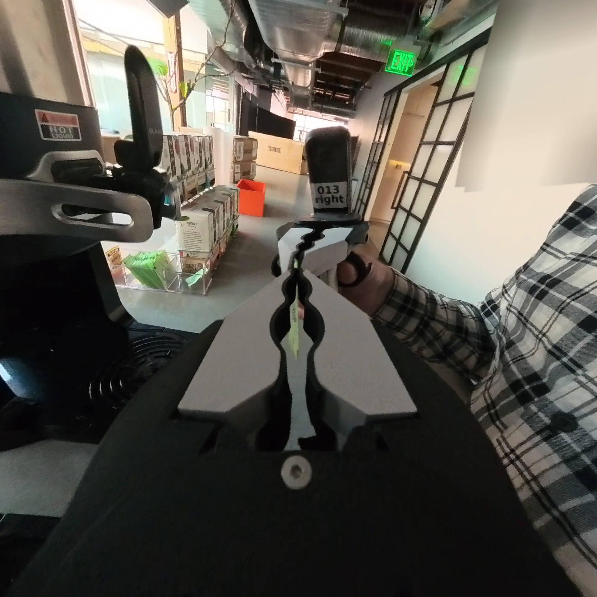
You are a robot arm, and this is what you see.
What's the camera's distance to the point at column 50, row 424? About 26.0 cm.
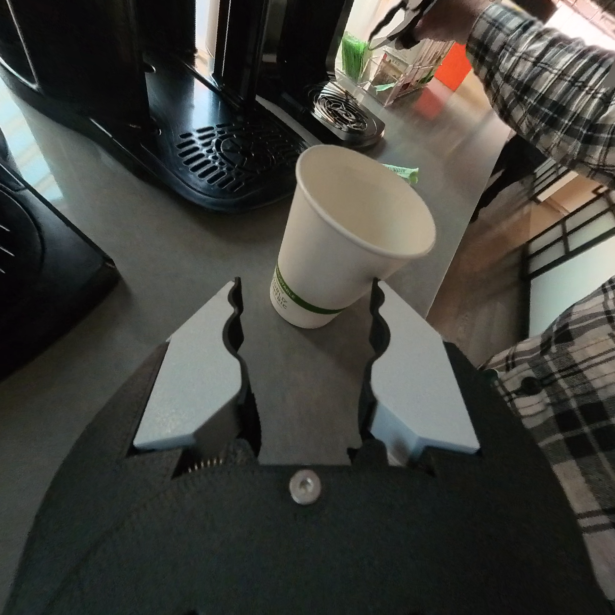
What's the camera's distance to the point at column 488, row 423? About 6.4 cm.
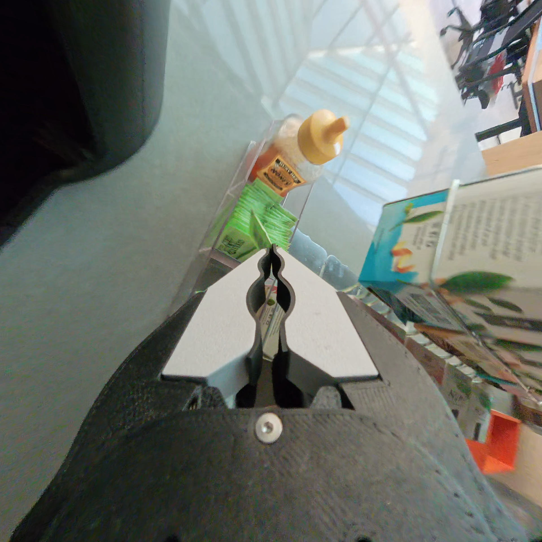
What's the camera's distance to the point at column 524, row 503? About 108.4 cm.
